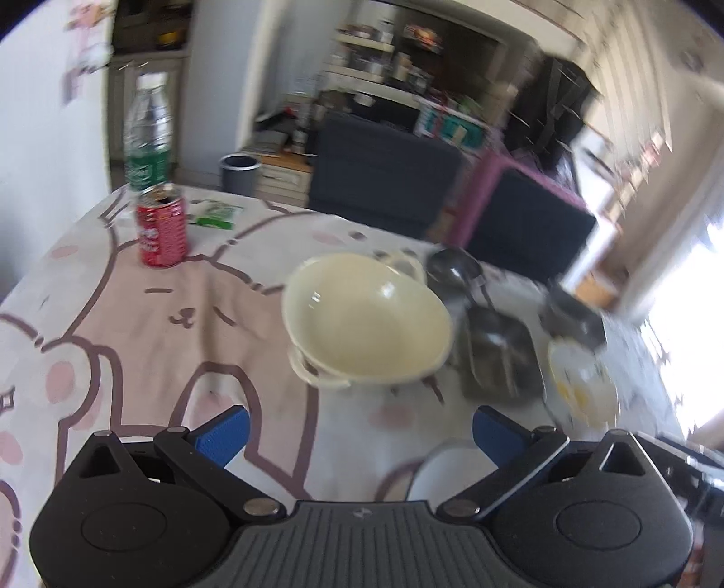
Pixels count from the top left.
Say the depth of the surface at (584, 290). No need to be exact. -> The depth is 91 in.
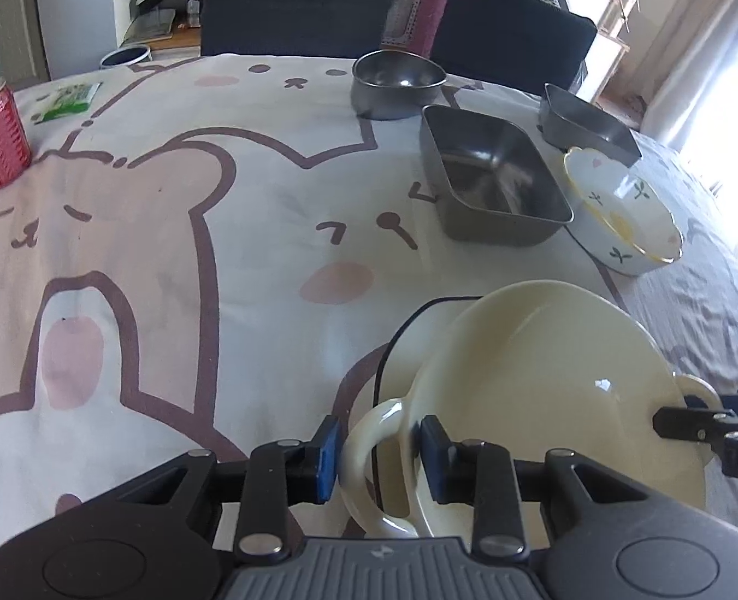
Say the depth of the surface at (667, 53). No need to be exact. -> The depth is 76 in.
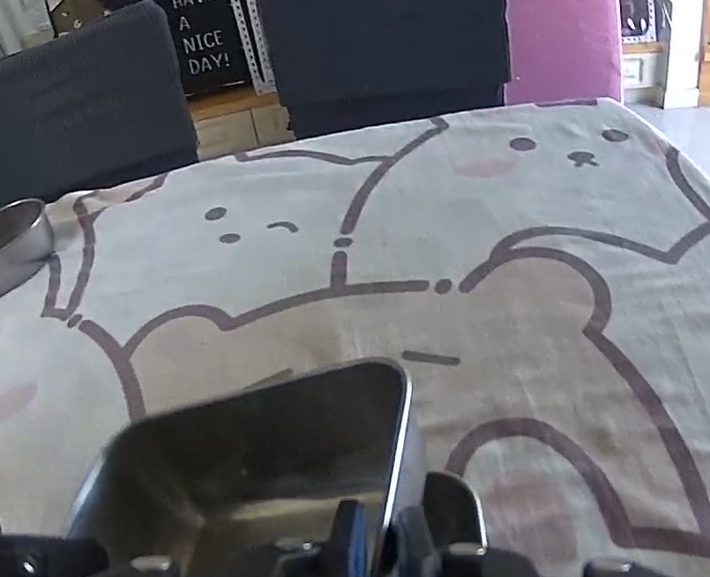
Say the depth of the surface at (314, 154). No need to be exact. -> The depth is 24 in.
